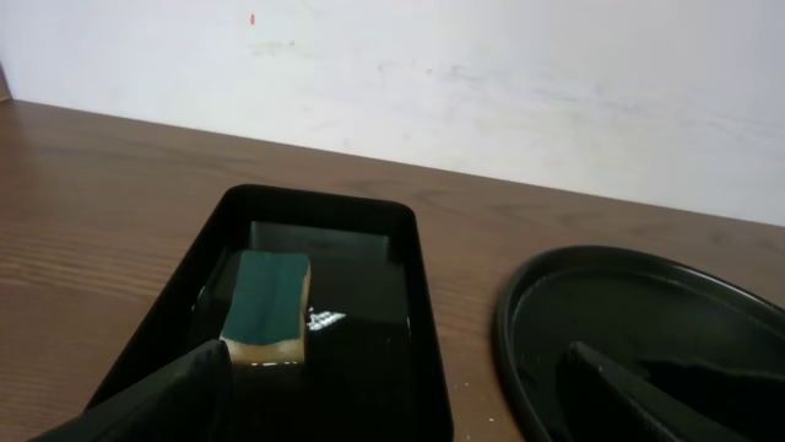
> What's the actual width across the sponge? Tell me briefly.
Roughly 53 mm.
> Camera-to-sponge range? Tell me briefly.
Depth: 275 mm.
